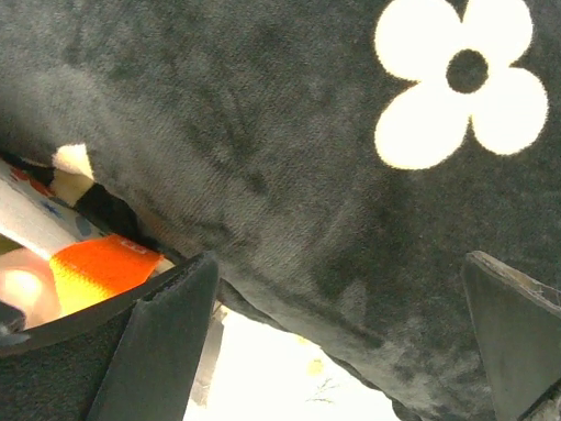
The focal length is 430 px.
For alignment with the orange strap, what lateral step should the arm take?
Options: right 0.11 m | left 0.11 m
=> left 0.11 m
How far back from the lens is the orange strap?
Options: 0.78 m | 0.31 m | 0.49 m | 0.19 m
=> 0.19 m
